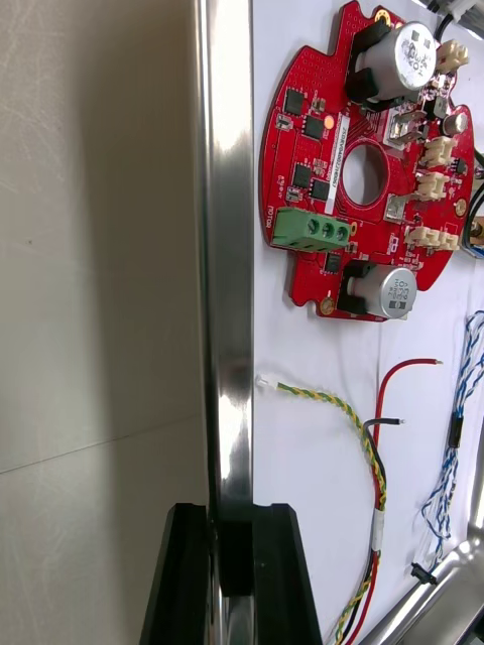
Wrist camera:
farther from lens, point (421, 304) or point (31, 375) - point (421, 304)
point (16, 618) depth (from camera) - 5.2 in
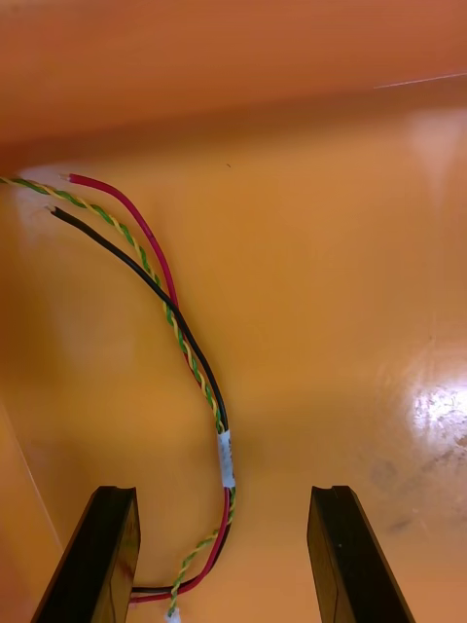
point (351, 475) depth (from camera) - 5.6 in
